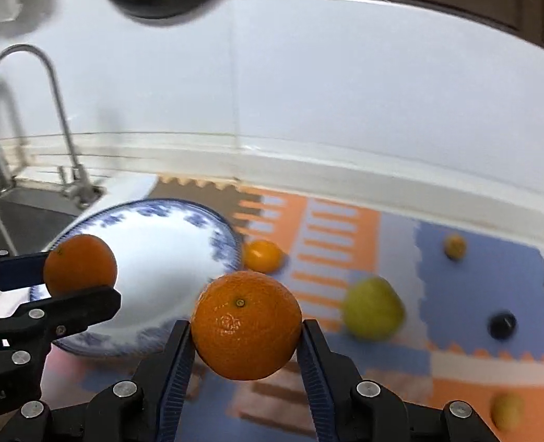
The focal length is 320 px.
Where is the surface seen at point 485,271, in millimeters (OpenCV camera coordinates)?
(236, 51, 294)

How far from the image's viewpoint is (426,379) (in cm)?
20.2

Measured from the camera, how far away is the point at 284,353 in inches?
3.95

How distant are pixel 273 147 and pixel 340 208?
0.391 feet

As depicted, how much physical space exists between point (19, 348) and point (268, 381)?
16.6 centimetres

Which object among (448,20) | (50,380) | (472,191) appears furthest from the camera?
(472,191)

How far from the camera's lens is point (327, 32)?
0.311m

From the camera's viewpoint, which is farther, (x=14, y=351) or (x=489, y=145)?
(x=489, y=145)

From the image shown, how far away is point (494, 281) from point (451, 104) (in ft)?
0.662

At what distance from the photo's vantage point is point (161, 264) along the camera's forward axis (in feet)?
0.976

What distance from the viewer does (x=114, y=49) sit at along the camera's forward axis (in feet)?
1.238

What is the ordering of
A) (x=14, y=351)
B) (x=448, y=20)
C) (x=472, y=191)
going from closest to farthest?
(x=14, y=351), (x=448, y=20), (x=472, y=191)

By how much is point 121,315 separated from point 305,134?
0.966 ft

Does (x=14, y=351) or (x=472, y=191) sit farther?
(x=472, y=191)

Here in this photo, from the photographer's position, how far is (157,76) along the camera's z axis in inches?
15.46

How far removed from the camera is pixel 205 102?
401mm

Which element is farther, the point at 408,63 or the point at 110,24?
the point at 110,24

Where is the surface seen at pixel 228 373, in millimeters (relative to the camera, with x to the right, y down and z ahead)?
(-14, 51, 100)

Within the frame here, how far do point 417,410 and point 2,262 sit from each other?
0.198m

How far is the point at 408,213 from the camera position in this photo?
380 mm

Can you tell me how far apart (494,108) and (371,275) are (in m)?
0.251

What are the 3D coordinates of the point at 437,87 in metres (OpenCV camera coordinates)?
(0.190, -0.153, 0.310)

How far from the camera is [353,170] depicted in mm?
386
